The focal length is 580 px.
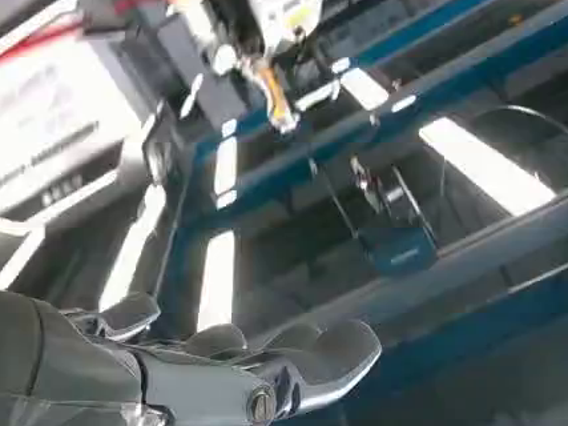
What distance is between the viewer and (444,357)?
2.386 meters

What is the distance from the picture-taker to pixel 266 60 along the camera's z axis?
7.154ft

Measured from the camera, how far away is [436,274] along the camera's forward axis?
263.4 centimetres

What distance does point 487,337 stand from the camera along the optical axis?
235.8 centimetres

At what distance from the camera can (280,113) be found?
2.280 meters

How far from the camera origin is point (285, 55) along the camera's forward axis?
219.9cm

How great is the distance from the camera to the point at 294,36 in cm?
211.0

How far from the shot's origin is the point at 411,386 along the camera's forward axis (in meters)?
2.444
